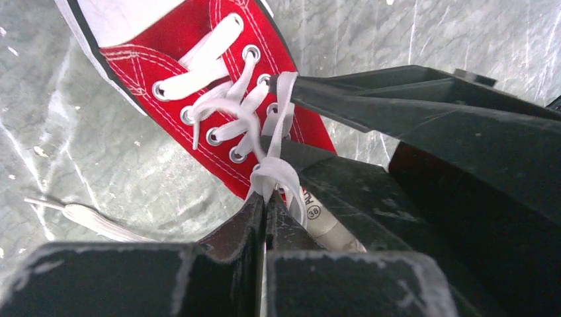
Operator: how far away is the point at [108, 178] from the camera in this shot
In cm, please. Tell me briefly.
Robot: The camera is separated from the point at [108, 178] by 17.7 cm.
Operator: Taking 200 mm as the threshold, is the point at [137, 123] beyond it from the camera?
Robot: Nope.
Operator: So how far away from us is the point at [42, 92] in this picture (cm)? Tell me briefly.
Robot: The point at [42, 92] appears at a camera distance of 14.8 cm.
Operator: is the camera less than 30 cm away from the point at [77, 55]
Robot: Yep.
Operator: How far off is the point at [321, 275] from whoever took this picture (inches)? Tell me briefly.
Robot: From the viewpoint of this photo, the point at [321, 275] is 1.3 in away.
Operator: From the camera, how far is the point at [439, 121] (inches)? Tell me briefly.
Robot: The z-distance from the camera to the point at [439, 121] is 3.5 in.
